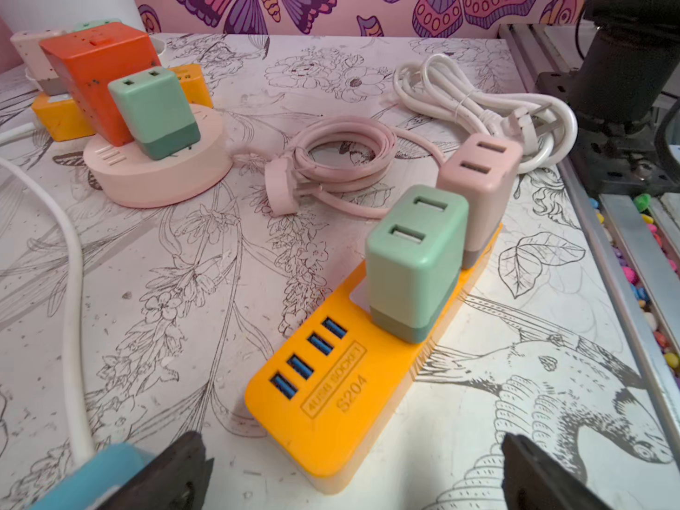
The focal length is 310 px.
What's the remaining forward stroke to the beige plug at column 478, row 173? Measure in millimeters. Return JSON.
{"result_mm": 73}
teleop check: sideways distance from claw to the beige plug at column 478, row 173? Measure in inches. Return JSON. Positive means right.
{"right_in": 2.0}
